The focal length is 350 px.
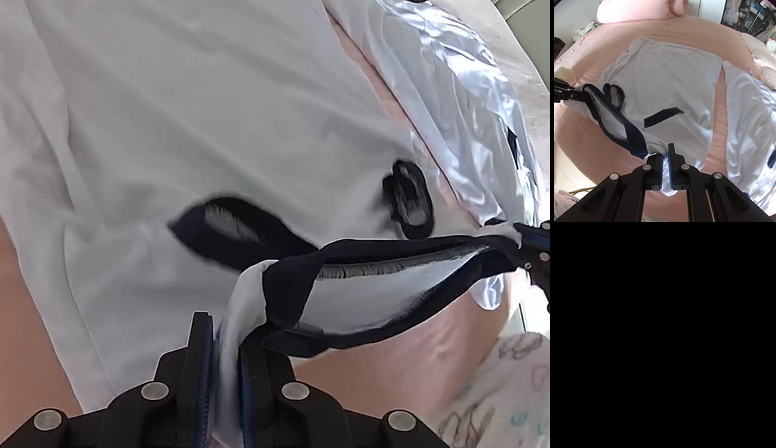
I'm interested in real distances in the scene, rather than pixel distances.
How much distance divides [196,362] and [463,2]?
739 mm

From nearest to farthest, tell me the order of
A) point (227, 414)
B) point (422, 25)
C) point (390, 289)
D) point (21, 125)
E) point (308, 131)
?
point (227, 414) → point (390, 289) → point (21, 125) → point (308, 131) → point (422, 25)

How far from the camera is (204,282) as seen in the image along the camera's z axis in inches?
6.62

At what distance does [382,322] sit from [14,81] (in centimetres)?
22.5

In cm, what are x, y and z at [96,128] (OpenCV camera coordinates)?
(-9.7, -5.3, 16.7)

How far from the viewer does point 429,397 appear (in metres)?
0.230

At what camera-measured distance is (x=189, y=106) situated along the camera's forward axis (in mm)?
200

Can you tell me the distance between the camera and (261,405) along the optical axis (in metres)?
0.063

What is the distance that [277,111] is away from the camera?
23.1 cm

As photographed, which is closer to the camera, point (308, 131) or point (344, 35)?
point (308, 131)

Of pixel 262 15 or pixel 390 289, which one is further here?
pixel 262 15

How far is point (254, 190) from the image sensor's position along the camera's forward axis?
0.202 metres

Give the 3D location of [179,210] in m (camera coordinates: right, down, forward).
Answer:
(-0.050, -0.007, 0.177)

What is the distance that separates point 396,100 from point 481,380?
11.05 inches

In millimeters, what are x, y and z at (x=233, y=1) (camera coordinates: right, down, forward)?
(-29, -192, 255)

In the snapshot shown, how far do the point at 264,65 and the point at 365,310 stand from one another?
20.3 cm

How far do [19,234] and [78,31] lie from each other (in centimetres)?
14.5

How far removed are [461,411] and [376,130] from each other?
25.7 cm

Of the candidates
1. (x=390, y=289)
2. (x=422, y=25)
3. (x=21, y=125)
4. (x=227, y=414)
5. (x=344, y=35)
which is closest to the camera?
(x=227, y=414)

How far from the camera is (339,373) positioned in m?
0.199

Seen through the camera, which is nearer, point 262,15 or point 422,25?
point 262,15

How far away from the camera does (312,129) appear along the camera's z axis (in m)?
0.240

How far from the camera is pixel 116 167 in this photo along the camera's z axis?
167 millimetres
